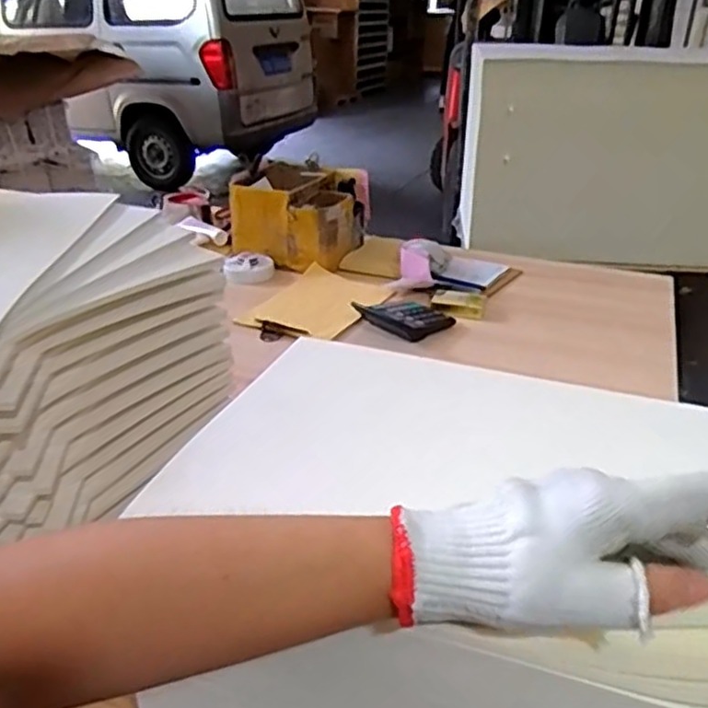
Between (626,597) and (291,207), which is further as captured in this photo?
(291,207)

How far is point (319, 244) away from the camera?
1241 millimetres

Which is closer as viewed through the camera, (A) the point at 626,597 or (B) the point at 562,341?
(A) the point at 626,597

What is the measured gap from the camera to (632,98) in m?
2.150

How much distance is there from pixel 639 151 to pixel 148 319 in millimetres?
2050

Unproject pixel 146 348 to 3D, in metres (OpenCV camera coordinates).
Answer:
(-0.181, -0.005, 0.607)

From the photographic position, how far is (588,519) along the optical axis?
287mm

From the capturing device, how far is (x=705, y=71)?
2.113 meters

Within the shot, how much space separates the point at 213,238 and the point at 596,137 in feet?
4.773

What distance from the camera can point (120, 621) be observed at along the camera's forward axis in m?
0.276

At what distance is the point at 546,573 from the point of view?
0.282 metres

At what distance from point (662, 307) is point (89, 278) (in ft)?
3.176

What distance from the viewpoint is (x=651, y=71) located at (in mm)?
2099

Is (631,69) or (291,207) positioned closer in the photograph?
(291,207)

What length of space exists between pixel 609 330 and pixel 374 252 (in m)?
0.474

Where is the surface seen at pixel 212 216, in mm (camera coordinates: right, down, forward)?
(-294, -284, 1437)

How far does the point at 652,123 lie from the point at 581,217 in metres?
0.354

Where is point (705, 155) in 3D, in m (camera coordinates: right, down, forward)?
(1.104, -0.625, 2.175)

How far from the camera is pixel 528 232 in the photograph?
2.396 metres

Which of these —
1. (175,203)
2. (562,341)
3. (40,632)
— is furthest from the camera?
(175,203)

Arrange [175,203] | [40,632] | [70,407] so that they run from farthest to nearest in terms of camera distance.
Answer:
1. [175,203]
2. [70,407]
3. [40,632]

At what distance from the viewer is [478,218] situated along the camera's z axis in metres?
2.394

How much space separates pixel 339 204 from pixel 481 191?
3.981 feet
